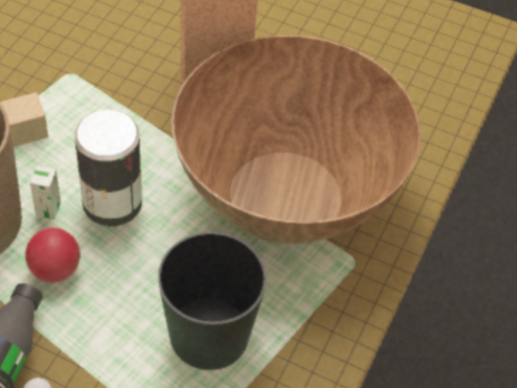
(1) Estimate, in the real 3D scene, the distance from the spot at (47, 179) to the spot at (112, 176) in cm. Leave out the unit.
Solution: 8.0
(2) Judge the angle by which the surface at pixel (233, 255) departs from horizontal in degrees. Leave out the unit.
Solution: 85
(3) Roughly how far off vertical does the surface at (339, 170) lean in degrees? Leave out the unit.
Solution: 39
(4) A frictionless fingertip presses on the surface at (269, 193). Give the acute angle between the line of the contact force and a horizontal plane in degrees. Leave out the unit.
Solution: 90
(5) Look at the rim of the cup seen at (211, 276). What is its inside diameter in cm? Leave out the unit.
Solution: 9.5
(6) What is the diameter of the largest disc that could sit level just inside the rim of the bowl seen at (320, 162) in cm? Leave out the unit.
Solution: 24.4
